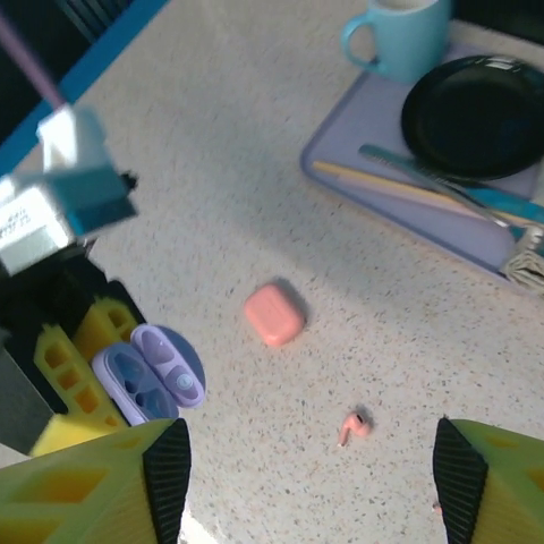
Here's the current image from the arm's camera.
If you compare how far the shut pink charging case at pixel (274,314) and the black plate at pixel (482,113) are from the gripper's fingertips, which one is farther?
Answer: the black plate
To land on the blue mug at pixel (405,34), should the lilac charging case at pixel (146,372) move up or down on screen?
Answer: up
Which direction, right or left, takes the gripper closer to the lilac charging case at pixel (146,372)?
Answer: left
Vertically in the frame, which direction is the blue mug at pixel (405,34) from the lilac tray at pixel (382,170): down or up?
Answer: up
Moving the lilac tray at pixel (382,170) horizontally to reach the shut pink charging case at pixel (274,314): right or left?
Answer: left
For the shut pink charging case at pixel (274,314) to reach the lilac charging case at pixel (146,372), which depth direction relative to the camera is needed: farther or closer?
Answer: closer
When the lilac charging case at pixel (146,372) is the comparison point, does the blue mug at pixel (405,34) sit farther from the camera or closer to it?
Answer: farther
